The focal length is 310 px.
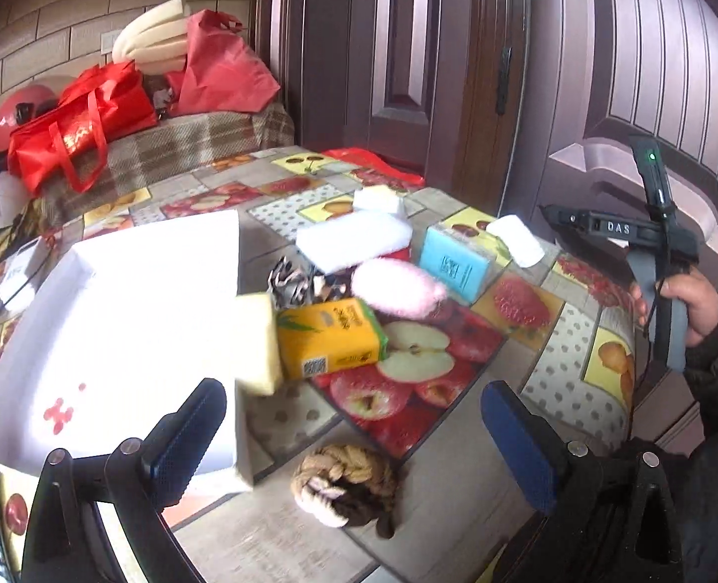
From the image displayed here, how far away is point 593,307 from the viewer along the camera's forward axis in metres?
0.290

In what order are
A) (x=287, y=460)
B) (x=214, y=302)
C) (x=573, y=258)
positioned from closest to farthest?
(x=287, y=460), (x=214, y=302), (x=573, y=258)

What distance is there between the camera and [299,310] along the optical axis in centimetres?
22.5

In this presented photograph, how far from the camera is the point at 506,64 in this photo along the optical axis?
402mm

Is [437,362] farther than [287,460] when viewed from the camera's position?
Yes

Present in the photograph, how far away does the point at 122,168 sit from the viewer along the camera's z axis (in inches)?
21.30

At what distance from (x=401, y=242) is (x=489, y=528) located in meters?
0.231

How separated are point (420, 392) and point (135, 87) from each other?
2.891 feet

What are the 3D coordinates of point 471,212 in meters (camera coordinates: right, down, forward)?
(0.181, -0.129, 0.461)

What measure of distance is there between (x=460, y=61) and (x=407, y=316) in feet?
2.215

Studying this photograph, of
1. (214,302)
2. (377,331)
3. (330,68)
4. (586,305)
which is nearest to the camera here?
(377,331)

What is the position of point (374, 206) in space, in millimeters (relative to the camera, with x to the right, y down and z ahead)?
(16, -86, 301)

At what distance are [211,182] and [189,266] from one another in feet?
1.028

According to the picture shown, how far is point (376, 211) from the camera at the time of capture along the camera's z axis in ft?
0.916

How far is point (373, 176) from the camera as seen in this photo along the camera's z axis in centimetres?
56.1

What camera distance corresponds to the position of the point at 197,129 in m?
0.629

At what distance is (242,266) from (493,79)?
553mm

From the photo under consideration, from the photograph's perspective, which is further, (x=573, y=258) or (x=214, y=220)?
(x=573, y=258)

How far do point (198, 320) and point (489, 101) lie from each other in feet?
1.977

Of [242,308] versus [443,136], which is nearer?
[242,308]

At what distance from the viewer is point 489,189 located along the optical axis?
0.567 m

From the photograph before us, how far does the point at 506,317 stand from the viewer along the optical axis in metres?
0.278

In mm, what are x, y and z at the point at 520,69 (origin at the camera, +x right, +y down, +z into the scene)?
(297, -409, 394)
